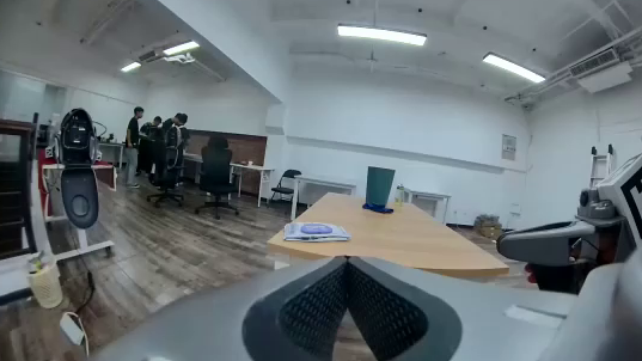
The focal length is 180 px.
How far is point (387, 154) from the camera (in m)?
3.613
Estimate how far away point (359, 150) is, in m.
3.663
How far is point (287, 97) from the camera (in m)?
3.657
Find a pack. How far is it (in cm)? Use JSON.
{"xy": [316, 231], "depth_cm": 57.8}
